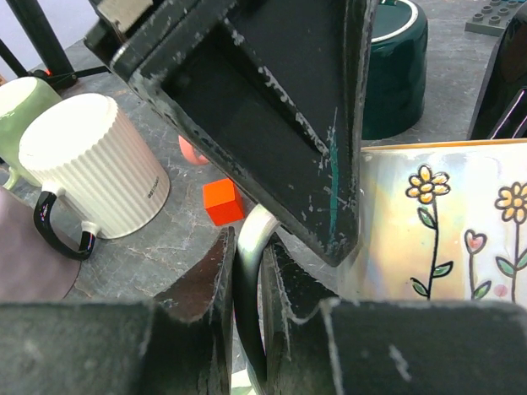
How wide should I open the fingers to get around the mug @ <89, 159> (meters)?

around 0.095m

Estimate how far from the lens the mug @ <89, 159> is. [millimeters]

around 263mm

